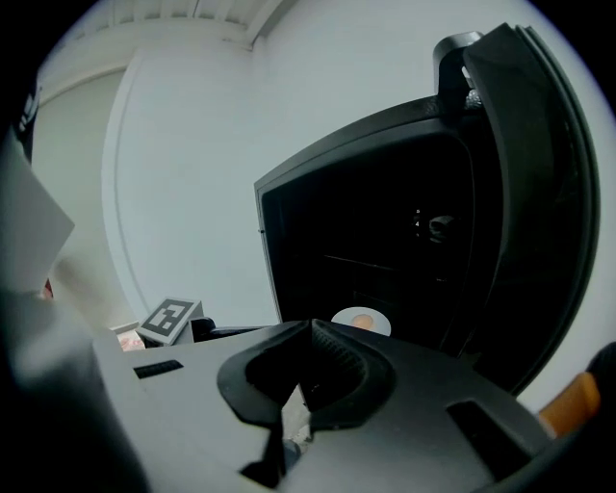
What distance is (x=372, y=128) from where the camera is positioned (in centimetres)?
10.0

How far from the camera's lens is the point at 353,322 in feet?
1.147

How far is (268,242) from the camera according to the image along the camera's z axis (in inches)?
12.62

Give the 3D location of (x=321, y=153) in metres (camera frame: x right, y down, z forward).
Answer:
(0.014, -0.107, 0.150)

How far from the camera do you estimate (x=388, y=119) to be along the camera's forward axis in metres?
0.087

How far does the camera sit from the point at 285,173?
21.0 cm

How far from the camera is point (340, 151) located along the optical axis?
13.2cm

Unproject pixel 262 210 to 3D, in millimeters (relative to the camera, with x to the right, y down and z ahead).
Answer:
(-103, -79, 303)

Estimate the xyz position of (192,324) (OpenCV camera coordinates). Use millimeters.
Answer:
(-128, 85, 123)

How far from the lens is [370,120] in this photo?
0.323 ft

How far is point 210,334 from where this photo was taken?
5.07 inches

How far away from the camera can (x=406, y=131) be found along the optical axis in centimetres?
8.1
